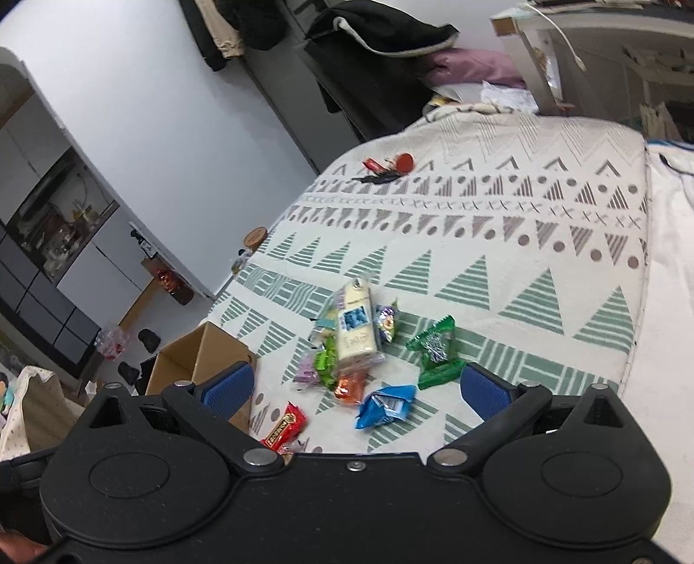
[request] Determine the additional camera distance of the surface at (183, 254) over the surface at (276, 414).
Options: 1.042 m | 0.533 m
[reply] 1.042 m
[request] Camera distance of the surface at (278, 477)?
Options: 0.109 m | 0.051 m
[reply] 0.051 m
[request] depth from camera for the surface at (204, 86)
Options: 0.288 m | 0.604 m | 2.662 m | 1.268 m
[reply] 1.268 m
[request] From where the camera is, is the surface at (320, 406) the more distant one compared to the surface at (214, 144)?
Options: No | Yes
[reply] No
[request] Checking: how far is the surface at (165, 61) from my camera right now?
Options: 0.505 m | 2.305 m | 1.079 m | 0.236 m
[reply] 1.079 m
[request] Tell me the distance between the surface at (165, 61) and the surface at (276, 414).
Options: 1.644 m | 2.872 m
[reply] 1.644 m
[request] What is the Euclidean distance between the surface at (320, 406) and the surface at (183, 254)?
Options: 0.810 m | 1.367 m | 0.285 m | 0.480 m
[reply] 1.367 m
